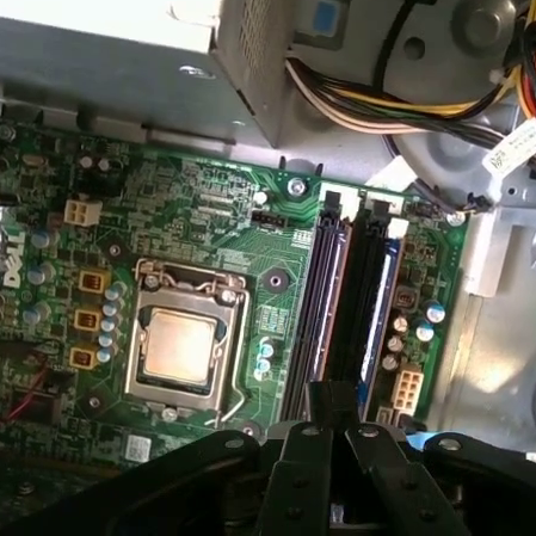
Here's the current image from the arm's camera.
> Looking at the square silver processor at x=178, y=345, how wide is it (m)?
0.031 metres
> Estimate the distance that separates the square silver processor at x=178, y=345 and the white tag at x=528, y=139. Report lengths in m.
0.170 metres
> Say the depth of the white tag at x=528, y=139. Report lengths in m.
0.178 metres
